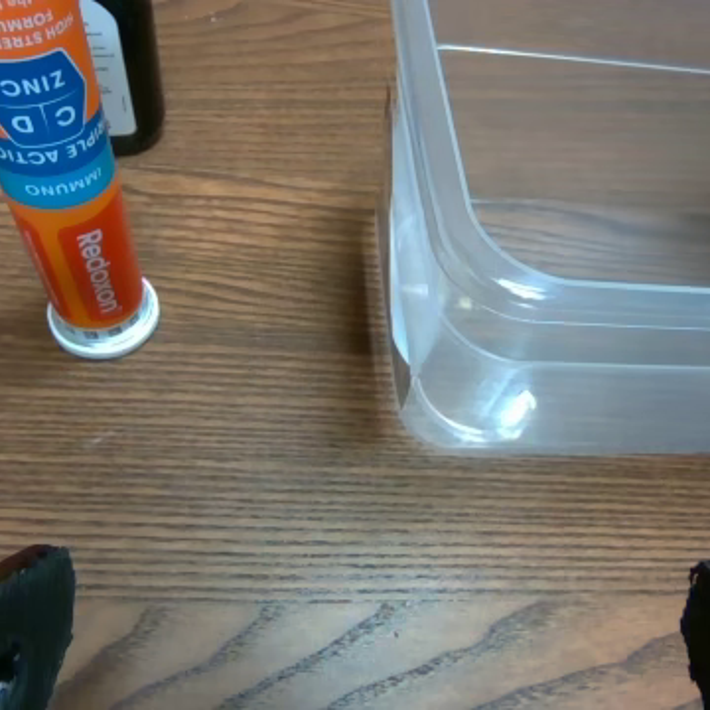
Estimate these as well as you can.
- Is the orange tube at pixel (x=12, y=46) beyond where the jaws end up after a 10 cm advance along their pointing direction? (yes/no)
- no
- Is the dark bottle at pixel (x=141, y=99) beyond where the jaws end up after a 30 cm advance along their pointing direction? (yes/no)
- no
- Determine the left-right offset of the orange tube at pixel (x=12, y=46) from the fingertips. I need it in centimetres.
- 7 cm to the left
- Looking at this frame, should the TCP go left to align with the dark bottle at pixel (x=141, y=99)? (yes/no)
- yes
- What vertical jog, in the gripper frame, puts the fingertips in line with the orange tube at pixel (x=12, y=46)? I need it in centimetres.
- 7 cm up
